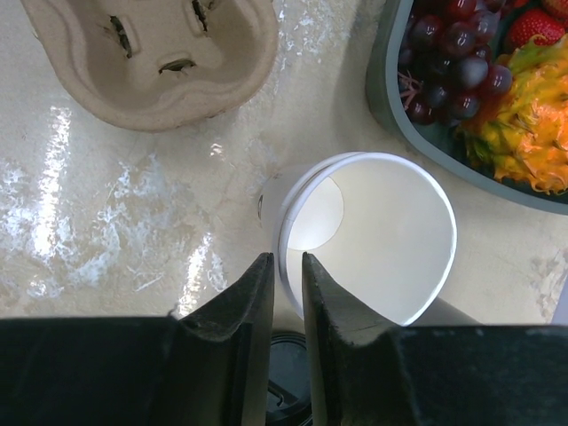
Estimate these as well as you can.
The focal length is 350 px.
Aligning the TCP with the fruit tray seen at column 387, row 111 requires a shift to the right.
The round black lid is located 19.6 cm from the end effector's fingertips.
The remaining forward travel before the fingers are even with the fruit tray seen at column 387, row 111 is 11.0 cm.
